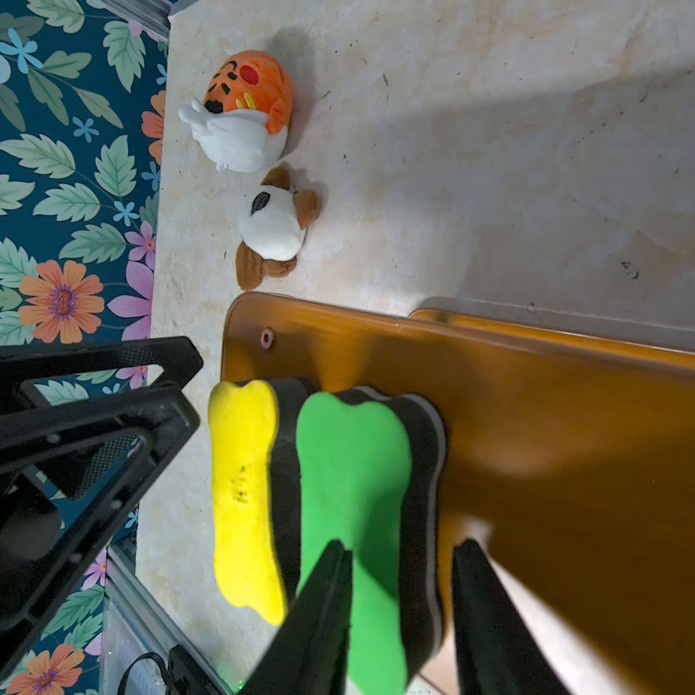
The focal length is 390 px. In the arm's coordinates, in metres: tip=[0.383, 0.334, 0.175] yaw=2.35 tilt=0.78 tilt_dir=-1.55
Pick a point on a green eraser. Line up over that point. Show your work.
Green eraser: pixel (351, 476)
Spot straight below the gripper: (391, 560)
Error right in the picture ~ -0.011 m
Error up in the picture ~ 0.017 m
Picture right, in the arm's axes = (cos(yaw), sin(yaw)) = (cos(2.35), sin(2.35)) = (-0.703, 0.711)
Picture up, in the arm's axes = (-sin(yaw), cos(yaw)) = (-0.711, -0.703)
Move = error right * picture right + error up * picture up = -0.011 * (-0.703, 0.711) + 0.017 * (-0.711, -0.703) = (-0.004, -0.020) m
Target = tip + move = (0.383, 0.334) + (-0.004, -0.020) = (0.379, 0.314) m
Length of the move = sqrt((-0.004)**2 + (-0.020)**2) = 0.02040 m
Lined up before the move (within 0.02 m)? 0.02040 >= 0.02, so no
